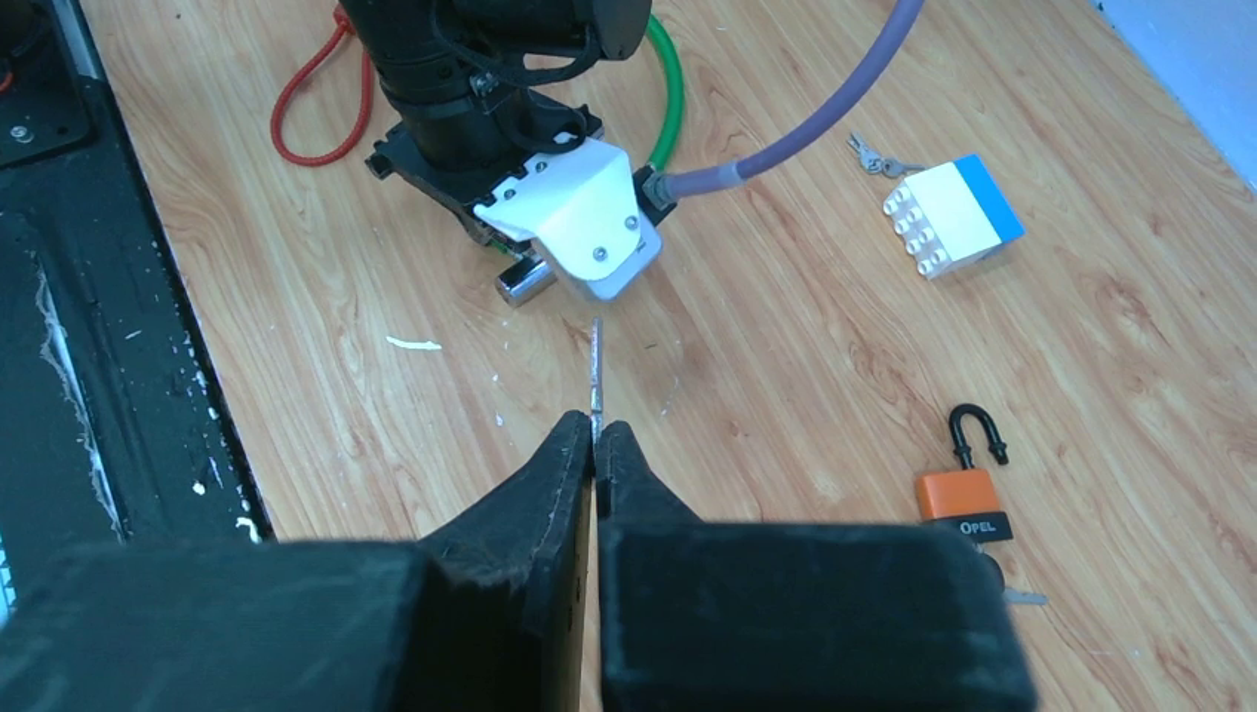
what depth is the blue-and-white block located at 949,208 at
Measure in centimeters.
40.9
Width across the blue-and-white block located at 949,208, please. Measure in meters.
0.067
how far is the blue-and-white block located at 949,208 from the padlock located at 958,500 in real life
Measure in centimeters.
18.5
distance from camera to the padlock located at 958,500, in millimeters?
364
